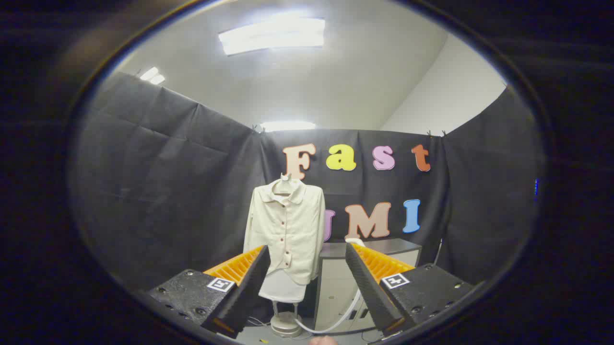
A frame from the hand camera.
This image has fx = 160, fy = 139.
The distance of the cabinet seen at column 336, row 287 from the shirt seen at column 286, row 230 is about 432mm.
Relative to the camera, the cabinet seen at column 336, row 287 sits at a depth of 588mm.
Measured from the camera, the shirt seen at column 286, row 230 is 736mm away.
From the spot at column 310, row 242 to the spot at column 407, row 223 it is 812mm.
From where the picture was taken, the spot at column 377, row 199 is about 1091mm away.
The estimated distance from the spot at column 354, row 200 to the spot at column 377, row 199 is 179mm.
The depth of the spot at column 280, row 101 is 2258mm.
